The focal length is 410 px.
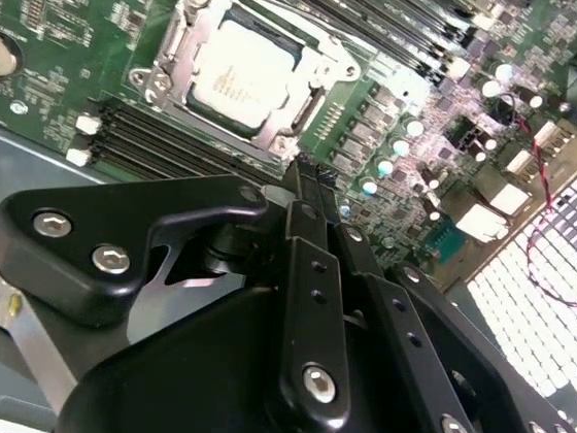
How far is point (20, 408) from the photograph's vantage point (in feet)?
0.385

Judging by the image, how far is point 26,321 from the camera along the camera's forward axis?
0.225 ft

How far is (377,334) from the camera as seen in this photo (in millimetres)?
86

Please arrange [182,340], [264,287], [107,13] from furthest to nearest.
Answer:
[107,13] > [264,287] > [182,340]

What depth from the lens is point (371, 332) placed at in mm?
88

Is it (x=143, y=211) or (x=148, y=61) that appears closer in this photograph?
(x=143, y=211)

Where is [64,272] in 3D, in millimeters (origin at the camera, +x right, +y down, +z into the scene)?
(-36, 9, 65)

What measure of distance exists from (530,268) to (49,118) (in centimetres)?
26.2

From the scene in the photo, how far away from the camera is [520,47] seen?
0.669 ft

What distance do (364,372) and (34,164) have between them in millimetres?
213

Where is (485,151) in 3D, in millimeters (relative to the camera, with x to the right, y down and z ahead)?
(111, -37, 233)

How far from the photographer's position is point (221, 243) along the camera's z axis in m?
0.106

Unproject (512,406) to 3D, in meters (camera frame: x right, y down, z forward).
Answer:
(0.045, 0.038, 0.083)

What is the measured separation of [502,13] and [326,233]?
0.153 m

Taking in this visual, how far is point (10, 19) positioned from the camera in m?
0.192

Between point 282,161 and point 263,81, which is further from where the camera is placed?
point 282,161

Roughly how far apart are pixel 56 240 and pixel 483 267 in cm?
22.4

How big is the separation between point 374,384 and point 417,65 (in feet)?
0.566

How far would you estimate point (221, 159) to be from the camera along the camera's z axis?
9.04 inches

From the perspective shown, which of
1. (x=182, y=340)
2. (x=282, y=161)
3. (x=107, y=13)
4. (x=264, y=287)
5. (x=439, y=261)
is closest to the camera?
(x=182, y=340)

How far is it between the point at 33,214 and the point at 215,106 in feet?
0.491

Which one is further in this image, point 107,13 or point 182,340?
point 107,13

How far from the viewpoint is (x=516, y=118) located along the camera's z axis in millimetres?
205
